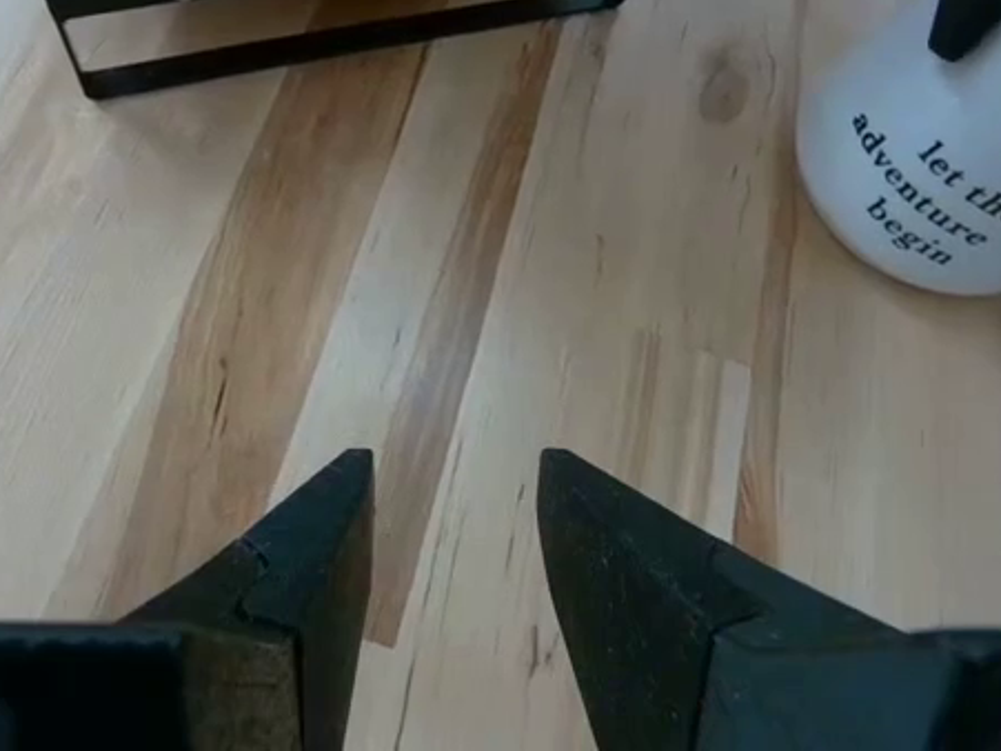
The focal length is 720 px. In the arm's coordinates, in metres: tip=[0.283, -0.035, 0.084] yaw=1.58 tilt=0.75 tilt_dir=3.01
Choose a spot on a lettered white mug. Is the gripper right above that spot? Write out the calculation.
Lettered white mug: pixel (939, 163)
Going straight down, the gripper lands at: (395, 560)
Offset right in the image ≈ 0.152 m
Offset up in the image ≈ 0.105 m
Image right, in the arm's axes = (cos(yaw), sin(yaw)) = (cos(1.58), sin(1.58)) = (-0.009, 1.000)
Image up, in the arm's axes = (-sin(yaw), cos(yaw)) = (-1.000, -0.009)
Move = offset right × image right + offset up × image up = 0.152 × (-0.009, 1.000) + 0.105 × (-1.000, -0.009) = (-0.106, 0.151) m
Goal = tip + move = (0.283, -0.035) + (-0.106, 0.151) = (0.177, 0.116) m
Distance to move = √((-0.106)² + 0.151²) = 0.184 m
Lined up (within 0.02 m)? 0.184 ≥ 0.02, so no
